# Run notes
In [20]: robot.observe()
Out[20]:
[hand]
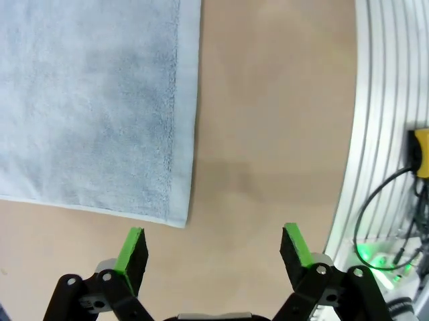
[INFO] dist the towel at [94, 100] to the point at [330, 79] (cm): 21.6
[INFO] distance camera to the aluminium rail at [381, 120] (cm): 32.8
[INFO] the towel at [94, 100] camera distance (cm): 20.4
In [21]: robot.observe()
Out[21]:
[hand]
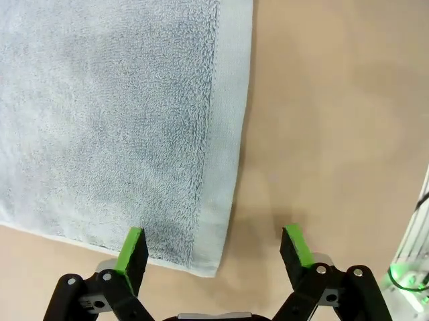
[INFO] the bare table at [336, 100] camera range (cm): 12.1
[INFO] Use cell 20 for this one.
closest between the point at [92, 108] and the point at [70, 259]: point at [92, 108]
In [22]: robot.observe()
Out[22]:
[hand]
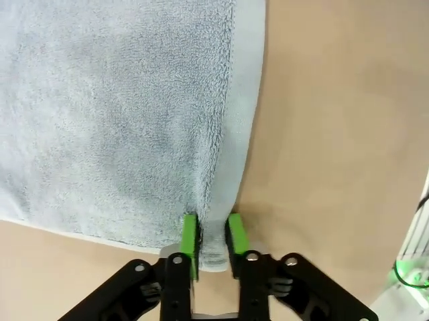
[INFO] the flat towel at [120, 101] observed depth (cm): 13.6
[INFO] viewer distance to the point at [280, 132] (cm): 13.6
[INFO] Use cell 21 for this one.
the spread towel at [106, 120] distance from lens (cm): 13.1
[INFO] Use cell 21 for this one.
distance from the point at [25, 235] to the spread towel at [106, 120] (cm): 14.2
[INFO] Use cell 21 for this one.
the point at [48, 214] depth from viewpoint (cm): 15.4
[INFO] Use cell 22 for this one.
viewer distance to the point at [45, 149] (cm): 14.8
